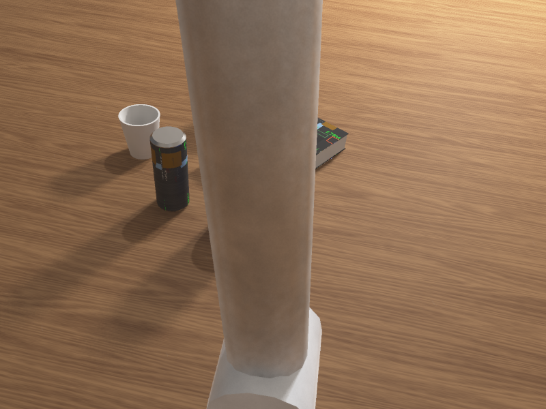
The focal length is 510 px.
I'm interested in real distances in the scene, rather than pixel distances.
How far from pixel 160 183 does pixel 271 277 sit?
1.603ft

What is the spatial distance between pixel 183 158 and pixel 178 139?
3.3 centimetres

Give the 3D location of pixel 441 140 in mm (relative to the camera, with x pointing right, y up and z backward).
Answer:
(343, 129, -1035)

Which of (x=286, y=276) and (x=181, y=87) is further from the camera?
(x=181, y=87)

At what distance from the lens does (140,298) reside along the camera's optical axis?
27.33 inches

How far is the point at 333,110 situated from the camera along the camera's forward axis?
1092 millimetres

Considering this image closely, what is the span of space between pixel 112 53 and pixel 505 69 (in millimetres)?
979

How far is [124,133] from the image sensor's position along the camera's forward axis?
0.889m

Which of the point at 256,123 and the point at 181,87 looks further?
the point at 181,87

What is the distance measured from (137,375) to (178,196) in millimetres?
290

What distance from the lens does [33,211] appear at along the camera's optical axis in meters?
0.804

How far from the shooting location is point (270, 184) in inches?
11.15

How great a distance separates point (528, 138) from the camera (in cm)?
106.5

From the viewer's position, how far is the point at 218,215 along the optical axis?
1.015ft

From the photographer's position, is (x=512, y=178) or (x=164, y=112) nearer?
(x=512, y=178)

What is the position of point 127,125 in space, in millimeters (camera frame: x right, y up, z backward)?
(-247, 134, -865)

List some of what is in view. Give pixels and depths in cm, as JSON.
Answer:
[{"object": "cup", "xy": [139, 132], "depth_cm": 87.3}, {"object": "can", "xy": [170, 168], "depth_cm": 76.1}]

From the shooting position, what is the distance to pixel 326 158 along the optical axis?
3.121 feet
